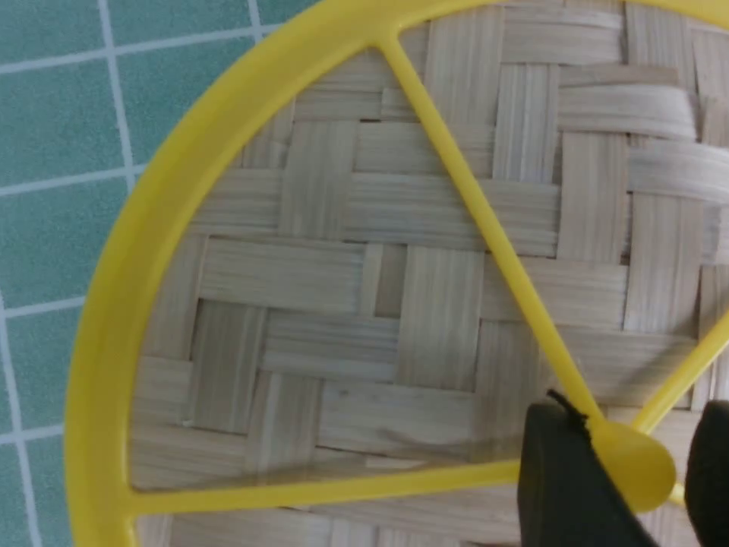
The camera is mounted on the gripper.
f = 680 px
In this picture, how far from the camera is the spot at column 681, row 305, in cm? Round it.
14 centimeters
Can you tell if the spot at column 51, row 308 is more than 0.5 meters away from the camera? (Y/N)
N
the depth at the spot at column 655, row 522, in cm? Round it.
14 centimeters
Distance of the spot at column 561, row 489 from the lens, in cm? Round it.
8 centimeters
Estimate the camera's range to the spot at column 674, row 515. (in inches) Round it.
5 inches
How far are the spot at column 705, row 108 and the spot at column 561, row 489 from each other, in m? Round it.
0.11 meters
